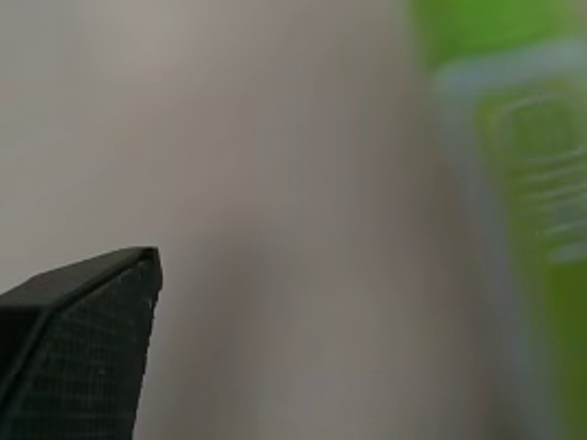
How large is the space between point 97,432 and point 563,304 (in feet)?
0.18

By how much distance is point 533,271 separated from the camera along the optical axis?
10.8 centimetres

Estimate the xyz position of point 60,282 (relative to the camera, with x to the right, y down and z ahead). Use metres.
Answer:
(-0.022, 0.006, 0.086)

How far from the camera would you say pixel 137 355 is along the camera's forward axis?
9.9 cm

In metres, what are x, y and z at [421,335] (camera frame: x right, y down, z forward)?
(0.019, 0.017, 0.125)

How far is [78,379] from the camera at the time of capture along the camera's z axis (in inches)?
3.11

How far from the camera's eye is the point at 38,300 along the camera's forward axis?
8.0 centimetres

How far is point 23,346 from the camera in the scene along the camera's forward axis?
2.82 inches

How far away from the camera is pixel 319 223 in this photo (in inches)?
5.42

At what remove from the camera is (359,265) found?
5.20 inches

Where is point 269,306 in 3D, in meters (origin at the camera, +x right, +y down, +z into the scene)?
(-0.003, 0.013, 0.131)

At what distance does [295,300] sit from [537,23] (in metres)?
0.06

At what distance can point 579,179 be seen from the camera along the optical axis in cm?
11.1

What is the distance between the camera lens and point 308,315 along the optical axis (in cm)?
12.9
